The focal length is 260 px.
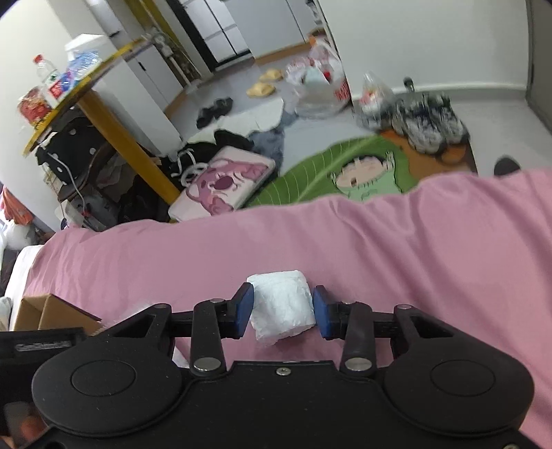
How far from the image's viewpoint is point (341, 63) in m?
0.89

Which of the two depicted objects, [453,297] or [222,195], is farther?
[222,195]

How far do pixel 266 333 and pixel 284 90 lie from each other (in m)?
1.55

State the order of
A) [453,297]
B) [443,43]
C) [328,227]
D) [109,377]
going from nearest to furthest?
[109,377] → [453,297] → [328,227] → [443,43]

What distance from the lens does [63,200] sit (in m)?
0.94

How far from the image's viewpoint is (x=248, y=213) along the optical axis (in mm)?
236

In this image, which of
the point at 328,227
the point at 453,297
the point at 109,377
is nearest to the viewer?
the point at 109,377

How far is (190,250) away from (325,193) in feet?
2.11

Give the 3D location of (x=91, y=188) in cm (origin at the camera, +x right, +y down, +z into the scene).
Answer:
(-93.4, -18.9, 98.3)

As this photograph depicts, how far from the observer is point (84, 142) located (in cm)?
92.3

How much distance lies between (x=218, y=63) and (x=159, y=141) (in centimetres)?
167.8

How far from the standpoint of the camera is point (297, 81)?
0.96 metres

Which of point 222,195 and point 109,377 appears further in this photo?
point 222,195

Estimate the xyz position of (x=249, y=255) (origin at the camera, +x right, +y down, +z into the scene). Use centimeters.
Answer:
(-2.8, 2.3, 20.7)

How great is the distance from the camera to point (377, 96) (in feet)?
2.68

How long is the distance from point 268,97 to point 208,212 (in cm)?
96.4

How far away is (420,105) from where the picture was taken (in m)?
0.72

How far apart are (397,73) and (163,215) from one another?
114.6 cm

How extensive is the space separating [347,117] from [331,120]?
7.1 cm

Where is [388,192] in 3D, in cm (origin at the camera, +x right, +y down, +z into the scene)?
(31.6, -10.4, 73.0)

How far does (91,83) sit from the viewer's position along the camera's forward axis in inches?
18.52

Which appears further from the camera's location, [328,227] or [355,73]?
[355,73]

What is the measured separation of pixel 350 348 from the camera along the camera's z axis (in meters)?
0.06
